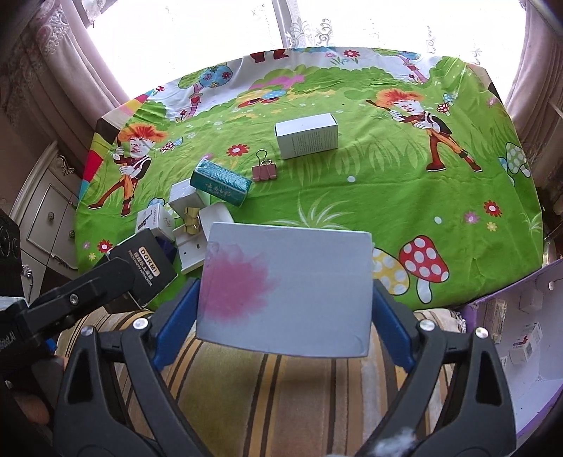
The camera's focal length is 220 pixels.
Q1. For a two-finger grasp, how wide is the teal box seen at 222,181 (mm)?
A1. 36 millimetres

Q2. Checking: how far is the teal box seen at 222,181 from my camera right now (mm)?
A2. 240 millimetres

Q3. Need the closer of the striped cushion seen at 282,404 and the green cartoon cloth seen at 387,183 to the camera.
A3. the striped cushion

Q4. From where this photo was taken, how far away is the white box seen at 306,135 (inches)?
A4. 10.7 inches

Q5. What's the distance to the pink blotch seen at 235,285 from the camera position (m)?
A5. 0.097 metres

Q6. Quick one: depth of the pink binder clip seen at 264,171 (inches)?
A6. 11.2 inches

